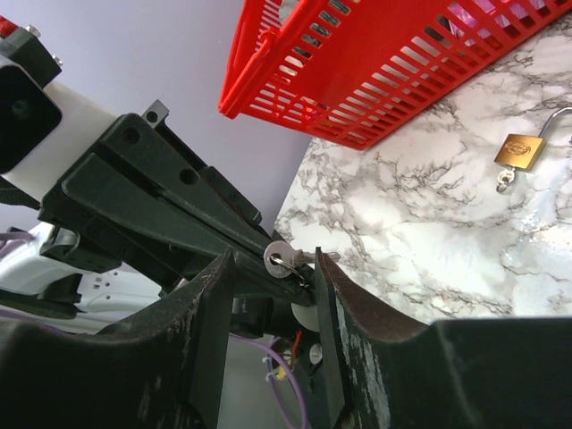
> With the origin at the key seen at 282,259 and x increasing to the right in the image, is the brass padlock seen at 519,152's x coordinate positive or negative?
positive
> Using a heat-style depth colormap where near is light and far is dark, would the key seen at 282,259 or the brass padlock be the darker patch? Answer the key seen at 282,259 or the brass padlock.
the brass padlock
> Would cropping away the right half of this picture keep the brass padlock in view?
no
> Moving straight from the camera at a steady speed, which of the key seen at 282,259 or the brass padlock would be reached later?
the brass padlock
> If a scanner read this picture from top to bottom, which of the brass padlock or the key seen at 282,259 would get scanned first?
the brass padlock
